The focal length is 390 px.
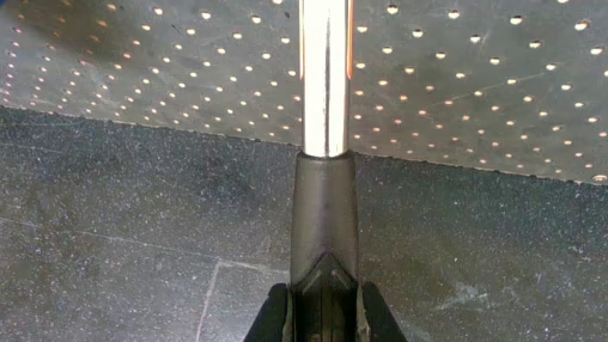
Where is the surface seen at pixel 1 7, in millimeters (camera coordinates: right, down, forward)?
(-169, -92, 227)

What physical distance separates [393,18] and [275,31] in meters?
0.058

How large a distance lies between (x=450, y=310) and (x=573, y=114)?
140 millimetres

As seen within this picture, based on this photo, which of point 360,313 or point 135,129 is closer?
point 360,313

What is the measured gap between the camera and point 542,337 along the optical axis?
0.784 feet

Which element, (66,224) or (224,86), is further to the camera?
(66,224)

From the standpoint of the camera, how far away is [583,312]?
0.788 ft

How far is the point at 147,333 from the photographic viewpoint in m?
0.274

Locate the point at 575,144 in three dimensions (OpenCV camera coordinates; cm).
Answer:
(16.3, -1.6, 22.6)

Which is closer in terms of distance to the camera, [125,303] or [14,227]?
[125,303]

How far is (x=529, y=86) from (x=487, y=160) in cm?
8.7

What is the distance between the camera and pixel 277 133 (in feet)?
0.974

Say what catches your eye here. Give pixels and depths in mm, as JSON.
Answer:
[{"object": "hammer", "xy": [324, 59], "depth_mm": 74}]

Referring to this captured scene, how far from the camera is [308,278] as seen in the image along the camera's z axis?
0.279ft

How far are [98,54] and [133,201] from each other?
115 millimetres

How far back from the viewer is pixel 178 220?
30.0cm

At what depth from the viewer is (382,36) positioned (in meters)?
0.181

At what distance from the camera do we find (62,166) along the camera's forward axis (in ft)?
1.084
